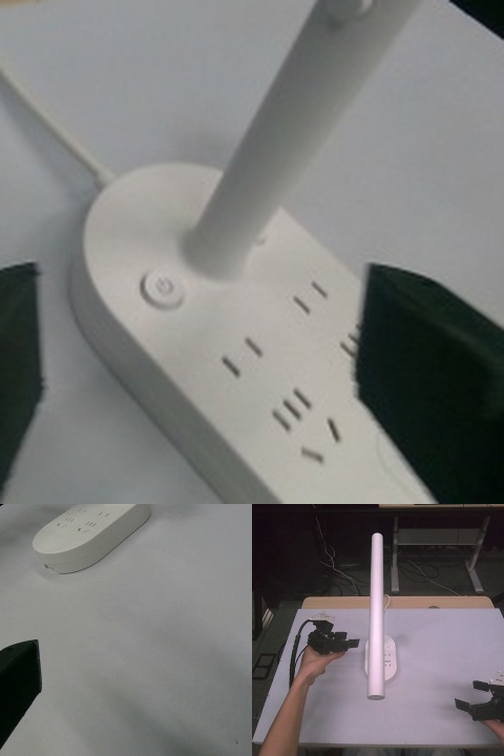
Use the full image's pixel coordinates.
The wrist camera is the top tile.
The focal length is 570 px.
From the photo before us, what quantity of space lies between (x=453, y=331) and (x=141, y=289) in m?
0.132

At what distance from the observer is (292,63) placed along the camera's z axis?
153 mm

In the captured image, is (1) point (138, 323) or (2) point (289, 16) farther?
(2) point (289, 16)

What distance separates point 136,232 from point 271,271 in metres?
0.056

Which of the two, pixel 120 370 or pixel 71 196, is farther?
pixel 71 196

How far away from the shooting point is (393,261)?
313 mm

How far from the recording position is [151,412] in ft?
0.650

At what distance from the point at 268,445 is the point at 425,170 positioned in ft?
0.815

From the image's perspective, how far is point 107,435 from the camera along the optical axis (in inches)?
7.53

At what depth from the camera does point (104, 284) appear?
19.3cm

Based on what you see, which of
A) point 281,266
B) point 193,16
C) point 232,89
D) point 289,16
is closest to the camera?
point 281,266

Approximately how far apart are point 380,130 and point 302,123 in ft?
0.788

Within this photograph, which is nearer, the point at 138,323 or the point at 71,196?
the point at 138,323

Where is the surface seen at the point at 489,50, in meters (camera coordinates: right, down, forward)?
(0.202, -0.174, 0.536)

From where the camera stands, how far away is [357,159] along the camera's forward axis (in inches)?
14.04

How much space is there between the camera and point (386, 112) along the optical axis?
1.323 ft

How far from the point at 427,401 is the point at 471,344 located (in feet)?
0.040

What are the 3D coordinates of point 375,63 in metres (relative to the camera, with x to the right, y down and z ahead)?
(0.030, -0.047, 0.149)

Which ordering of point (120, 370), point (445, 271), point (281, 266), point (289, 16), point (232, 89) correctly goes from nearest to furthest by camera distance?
point (120, 370), point (281, 266), point (445, 271), point (232, 89), point (289, 16)

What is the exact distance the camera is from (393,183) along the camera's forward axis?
1.175 ft

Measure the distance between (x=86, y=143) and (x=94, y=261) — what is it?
98 millimetres

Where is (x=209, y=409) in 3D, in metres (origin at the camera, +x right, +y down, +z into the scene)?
(-0.014, 0.051, 0.181)

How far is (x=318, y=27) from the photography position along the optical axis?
143 mm
